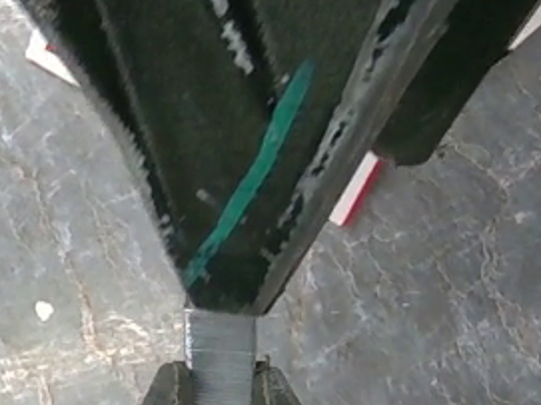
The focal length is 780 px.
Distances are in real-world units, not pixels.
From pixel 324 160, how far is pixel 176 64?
0.067ft

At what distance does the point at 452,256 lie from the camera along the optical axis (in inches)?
11.36

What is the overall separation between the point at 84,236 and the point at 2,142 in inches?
1.81

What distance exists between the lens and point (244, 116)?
90 millimetres

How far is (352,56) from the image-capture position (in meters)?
0.080

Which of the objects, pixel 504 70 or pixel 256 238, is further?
pixel 504 70

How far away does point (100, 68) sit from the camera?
9.4cm

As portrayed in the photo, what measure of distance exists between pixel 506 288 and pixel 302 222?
0.214 metres

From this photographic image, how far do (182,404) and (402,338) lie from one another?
182 mm

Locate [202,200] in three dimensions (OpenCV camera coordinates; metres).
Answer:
(-0.009, 0.000, 0.100)

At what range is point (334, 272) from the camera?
289 mm

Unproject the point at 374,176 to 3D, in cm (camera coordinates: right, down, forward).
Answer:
(3.7, -0.9, 28.4)

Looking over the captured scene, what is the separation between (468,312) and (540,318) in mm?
26

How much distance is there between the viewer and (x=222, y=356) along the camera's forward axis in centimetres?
13.9

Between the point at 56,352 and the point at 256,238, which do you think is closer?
the point at 256,238

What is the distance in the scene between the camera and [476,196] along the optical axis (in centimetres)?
28.8

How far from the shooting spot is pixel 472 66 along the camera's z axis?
0.138 metres

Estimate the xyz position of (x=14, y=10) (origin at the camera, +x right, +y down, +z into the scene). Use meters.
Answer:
(-0.093, -0.069, 0.289)

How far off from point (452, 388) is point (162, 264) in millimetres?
118

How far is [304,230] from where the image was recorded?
0.095m

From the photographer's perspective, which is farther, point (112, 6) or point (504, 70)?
point (504, 70)
